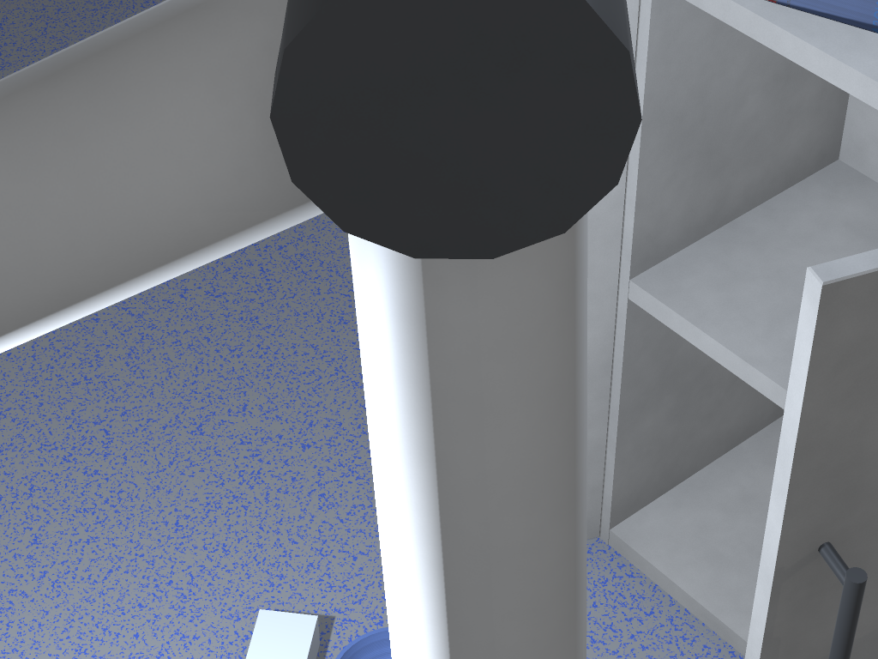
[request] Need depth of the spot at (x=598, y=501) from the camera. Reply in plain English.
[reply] The distance between the lens and the spot at (x=598, y=501) is 1.39 metres.
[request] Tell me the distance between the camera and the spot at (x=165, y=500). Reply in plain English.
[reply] Seen from the camera, the spot at (x=165, y=500) lies at a depth of 1.45 metres.
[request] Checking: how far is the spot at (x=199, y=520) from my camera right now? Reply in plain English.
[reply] The photo places the spot at (x=199, y=520) at a depth of 1.44 metres.
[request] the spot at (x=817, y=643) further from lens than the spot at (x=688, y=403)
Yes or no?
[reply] No
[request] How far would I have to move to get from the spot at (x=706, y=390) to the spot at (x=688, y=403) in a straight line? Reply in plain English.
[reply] A string stretched from the spot at (x=706, y=390) to the spot at (x=688, y=403) would measure 0.02 metres.
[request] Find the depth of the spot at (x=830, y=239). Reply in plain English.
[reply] The spot at (x=830, y=239) is at a depth of 1.28 metres.
